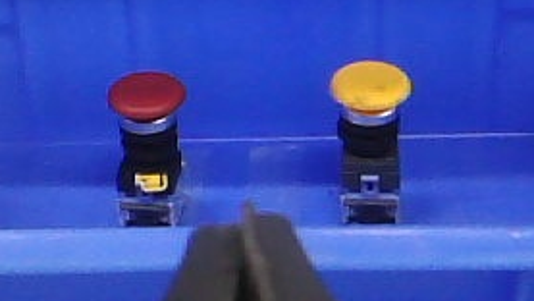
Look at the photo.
**What's the as-the-crow-flies distance from the red button seen at (149, 93) to the yellow button seen at (369, 87)? Give it in centimeters. Format: JSON**
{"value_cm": 10.7}

**Looking at the yellow button seen at (369, 87), how wide is it? Give it in centimeters. Format: JSON**
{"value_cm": 3.8}

**How wide is the red button seen at (149, 93), so I know how far to open the claw? Give it in centimeters. Format: JSON**
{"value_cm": 3.7}

